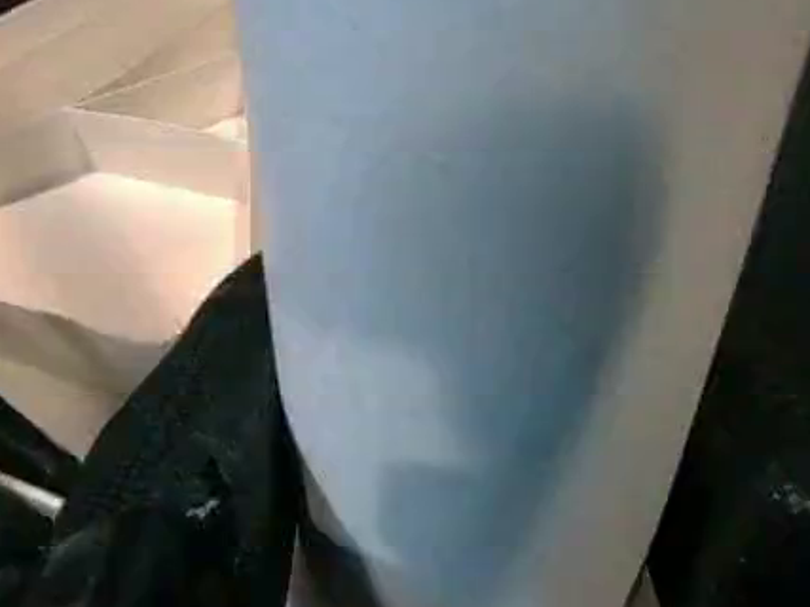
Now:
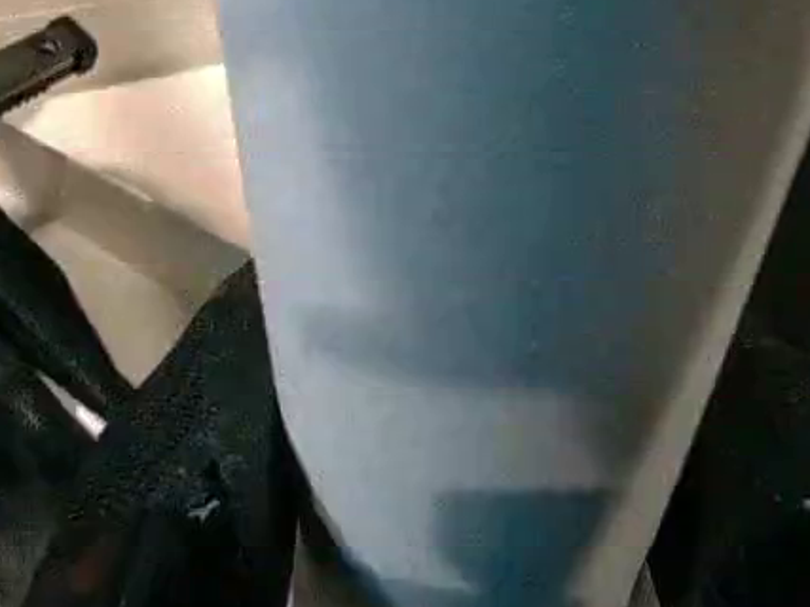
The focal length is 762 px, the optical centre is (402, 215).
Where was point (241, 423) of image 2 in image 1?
on the gripper
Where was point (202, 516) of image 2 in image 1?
on the gripper
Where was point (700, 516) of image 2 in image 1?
on the gripper
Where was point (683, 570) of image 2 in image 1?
on the gripper
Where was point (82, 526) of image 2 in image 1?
on the gripper
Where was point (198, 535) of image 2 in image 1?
on the gripper
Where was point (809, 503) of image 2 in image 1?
on the gripper
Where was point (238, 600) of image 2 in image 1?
on the gripper
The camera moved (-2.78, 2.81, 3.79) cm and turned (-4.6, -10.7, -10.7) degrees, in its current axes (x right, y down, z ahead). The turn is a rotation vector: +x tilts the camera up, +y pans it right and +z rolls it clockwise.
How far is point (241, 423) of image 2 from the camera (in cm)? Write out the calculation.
In image 1: it moves with the camera, so can't triangulate
Depth by eye ≈ 7.0 cm
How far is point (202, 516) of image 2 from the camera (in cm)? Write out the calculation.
In image 1: it moves with the camera, so can't triangulate
Depth by eye ≈ 6.2 cm
